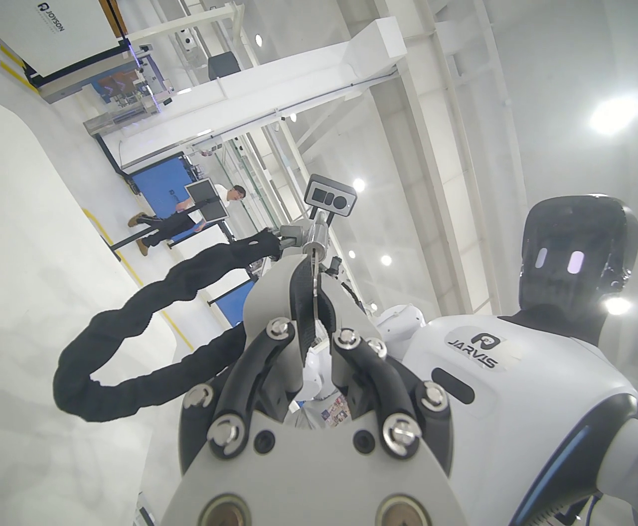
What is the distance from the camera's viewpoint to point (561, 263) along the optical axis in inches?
14.75

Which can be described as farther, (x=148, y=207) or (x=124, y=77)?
(x=148, y=207)

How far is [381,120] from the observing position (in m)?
4.220

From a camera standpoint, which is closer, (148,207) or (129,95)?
(129,95)

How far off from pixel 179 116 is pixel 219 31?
85.20 inches

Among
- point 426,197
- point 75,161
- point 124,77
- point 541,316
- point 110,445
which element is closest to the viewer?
point 110,445

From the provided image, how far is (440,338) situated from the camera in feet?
1.238

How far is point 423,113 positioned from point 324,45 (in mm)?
2290

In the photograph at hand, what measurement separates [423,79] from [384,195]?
6.425ft

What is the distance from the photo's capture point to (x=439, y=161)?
147.48 inches

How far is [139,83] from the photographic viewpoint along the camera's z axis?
3.090 meters

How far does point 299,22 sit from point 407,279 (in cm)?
548.0

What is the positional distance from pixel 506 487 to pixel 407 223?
16.674 feet

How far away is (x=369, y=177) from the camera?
4827 millimetres

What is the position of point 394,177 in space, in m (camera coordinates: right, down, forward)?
(1.514, -1.864, 4.552)

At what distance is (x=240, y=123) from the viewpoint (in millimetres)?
3859

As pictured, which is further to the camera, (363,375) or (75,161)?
(75,161)

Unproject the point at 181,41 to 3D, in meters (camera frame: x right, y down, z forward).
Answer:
(-2.327, -4.016, 3.797)

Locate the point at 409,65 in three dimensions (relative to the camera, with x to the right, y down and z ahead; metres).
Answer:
(1.377, -3.040, 3.307)

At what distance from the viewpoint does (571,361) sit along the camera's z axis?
0.915 feet

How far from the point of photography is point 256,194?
18.312ft

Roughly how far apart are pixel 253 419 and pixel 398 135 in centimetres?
513.5

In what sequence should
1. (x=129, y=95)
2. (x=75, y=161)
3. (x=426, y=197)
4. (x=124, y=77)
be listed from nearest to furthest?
(x=75, y=161) → (x=124, y=77) → (x=129, y=95) → (x=426, y=197)
